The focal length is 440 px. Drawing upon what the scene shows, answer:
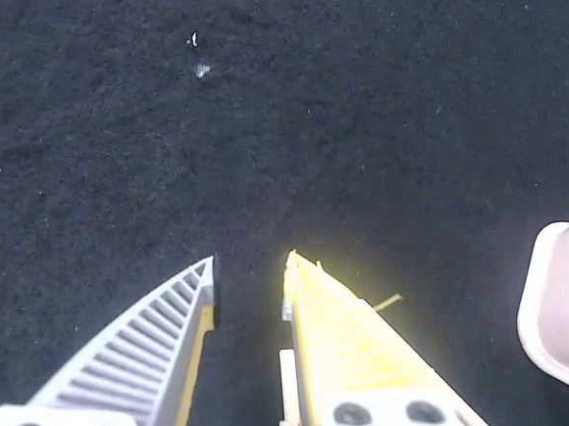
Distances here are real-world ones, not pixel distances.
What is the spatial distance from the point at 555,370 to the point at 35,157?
23.6cm

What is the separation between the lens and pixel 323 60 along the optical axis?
8.97 inches

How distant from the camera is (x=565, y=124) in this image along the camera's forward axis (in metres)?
0.247

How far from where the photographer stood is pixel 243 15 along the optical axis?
22.6 centimetres

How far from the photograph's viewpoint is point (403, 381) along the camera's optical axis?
8.7 cm

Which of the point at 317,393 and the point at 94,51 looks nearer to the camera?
the point at 317,393

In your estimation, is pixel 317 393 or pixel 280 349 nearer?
pixel 317 393

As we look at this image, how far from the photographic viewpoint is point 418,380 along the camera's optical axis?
3.42 inches

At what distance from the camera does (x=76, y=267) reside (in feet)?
0.555

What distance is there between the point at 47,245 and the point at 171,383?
0.109 metres

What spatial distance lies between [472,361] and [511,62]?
169mm

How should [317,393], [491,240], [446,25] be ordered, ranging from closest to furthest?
[317,393], [491,240], [446,25]

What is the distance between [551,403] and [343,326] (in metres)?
0.146

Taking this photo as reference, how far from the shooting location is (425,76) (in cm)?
23.8

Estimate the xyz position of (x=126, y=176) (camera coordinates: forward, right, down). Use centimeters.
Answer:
(18.5, -6.7, -1.5)

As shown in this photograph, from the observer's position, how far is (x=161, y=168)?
19.0cm

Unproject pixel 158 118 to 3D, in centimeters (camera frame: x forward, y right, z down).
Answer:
(19.7, -5.6, -4.2)

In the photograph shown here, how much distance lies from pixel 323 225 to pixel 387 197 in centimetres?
3.5

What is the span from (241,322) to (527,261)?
0.139m

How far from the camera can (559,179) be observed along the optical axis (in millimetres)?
234

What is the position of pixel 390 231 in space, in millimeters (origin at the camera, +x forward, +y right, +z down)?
(204, 49, 9)

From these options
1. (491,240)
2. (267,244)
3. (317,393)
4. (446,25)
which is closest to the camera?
(317,393)

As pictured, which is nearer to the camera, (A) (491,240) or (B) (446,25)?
(A) (491,240)
